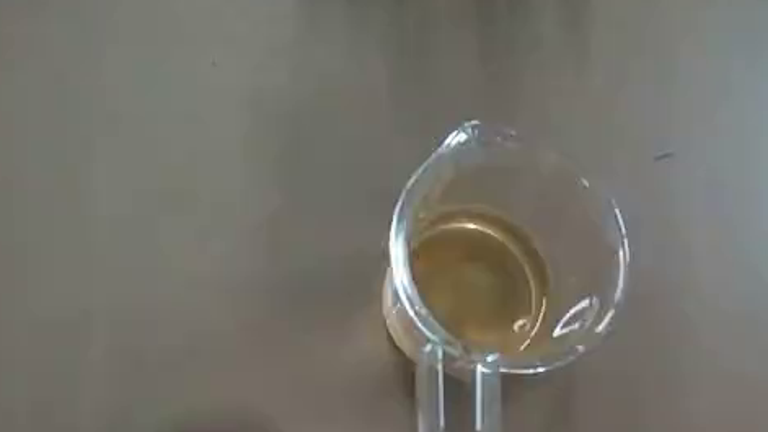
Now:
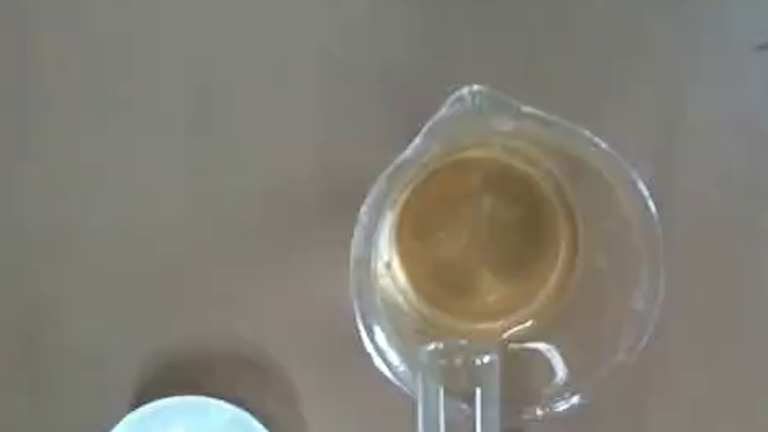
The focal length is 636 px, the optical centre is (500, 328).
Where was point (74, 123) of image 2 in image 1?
[120, 223]
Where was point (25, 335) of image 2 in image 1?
[42, 410]
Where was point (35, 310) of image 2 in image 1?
[56, 385]
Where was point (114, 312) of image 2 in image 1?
[133, 384]
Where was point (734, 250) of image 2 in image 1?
[669, 312]
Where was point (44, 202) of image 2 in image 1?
[83, 288]
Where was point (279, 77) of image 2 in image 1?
[295, 186]
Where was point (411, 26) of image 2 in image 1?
[399, 150]
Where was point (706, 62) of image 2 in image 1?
[621, 173]
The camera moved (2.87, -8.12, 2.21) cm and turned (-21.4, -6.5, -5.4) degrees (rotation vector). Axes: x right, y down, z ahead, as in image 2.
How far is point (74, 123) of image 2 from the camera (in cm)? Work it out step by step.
Match in image 1: (120, 223)
Lens distortion: small
Without the rotation = (120, 223) rotated by (21.4, 6.5, 5.4) degrees = (188, -72)
Parallax in y = -72 − 123 = -195 px
Pixels from centre = -72 − 328 = -400 px
Depth = (focal length × move down − pixels from centre × move ahead) / parallax = (636 × (-8.12) − (-400) × 2.21) / (-195) = (-5164.32 − (-884)) / (-195) = -4280.32 / (-195) = 22.0 cm
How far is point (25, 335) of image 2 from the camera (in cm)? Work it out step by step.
Match in image 1: (42, 410)
Lens distortion: small
Without the rotation = (42, 410) rotated by (21.4, 6.5, 5.4) degrees = (137, 132)
Parallax in y = 132 − 335 = -203 px
Pixels from centre = 132 − 328 = -196 px
Depth = (focal length × move down − pixels from centre × move ahead) / parallax = (636 × (-8.12) − (-196) × 2.21) / (-203) = (-5164.32 − (-433.16)) / (-203) = -4731.16 / (-203) = 23.3 cm
